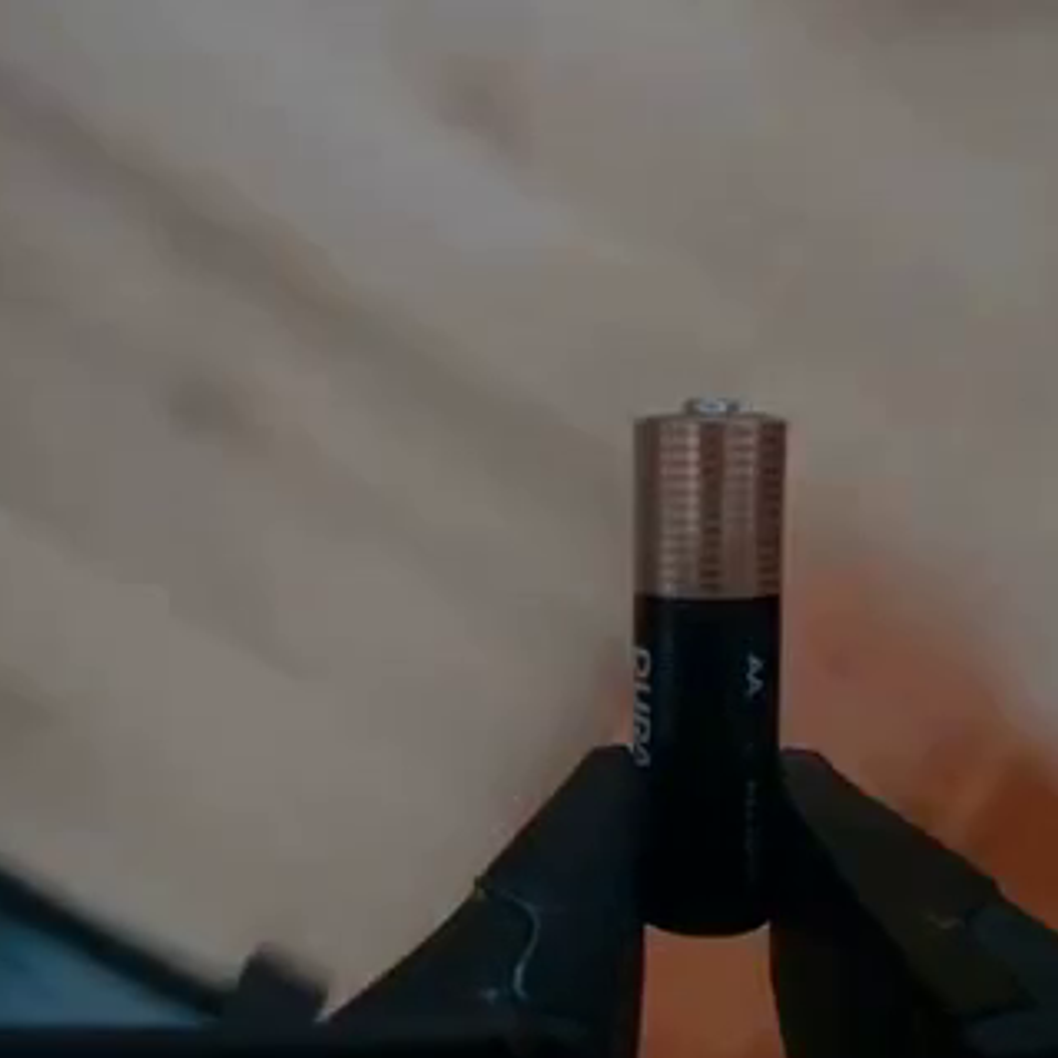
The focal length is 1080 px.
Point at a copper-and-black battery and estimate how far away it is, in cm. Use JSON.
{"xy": [714, 446], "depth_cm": 9.6}
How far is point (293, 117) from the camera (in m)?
0.229
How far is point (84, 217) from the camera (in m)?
0.243
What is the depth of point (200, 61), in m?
0.227
